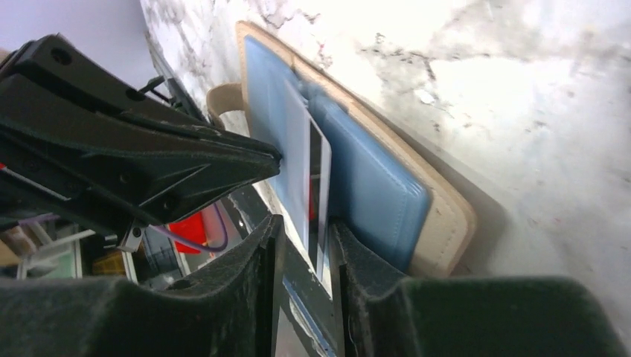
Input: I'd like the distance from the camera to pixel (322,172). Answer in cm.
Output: Roughly 13.5 cm from the viewpoint.
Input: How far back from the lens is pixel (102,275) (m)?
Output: 2.315 m, roughly.
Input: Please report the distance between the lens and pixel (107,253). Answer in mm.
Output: Around 2407 mm.
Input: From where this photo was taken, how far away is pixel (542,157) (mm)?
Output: Depth: 67 mm.
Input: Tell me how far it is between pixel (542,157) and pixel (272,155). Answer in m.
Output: About 0.134 m, straight-line.
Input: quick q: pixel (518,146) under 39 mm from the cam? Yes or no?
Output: No
